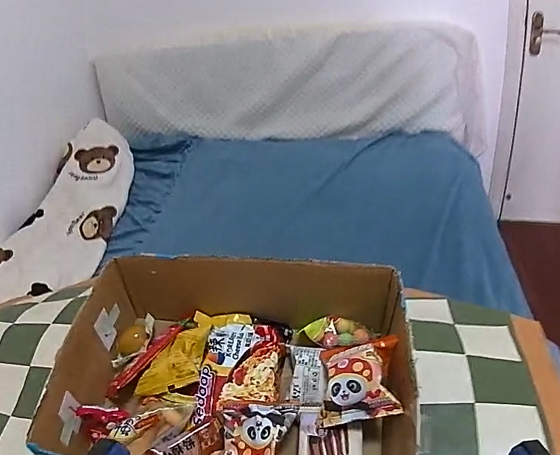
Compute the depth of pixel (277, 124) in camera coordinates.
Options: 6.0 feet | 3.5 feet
6.0 feet

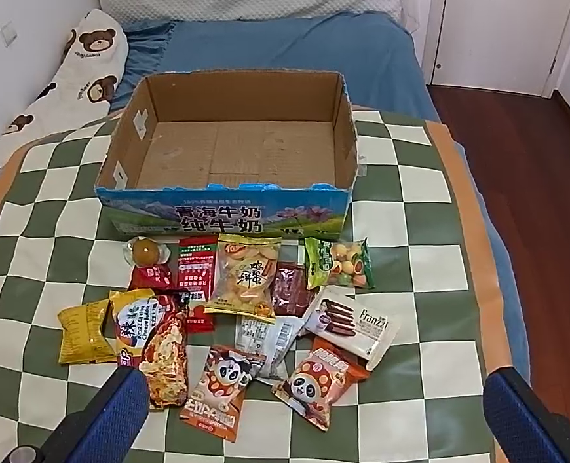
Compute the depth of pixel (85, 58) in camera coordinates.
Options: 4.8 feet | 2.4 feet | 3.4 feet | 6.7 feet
4.8 feet

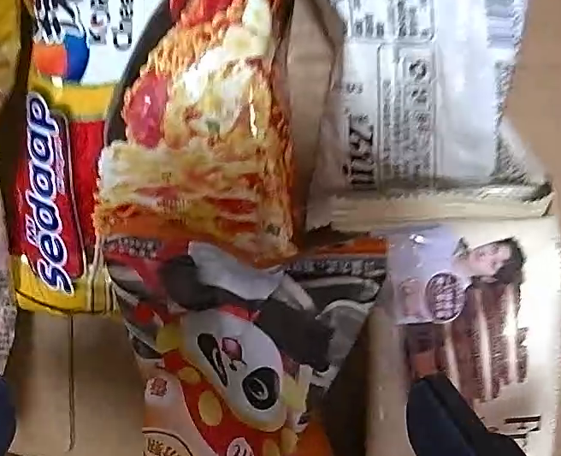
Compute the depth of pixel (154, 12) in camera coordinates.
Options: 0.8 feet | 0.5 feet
0.5 feet

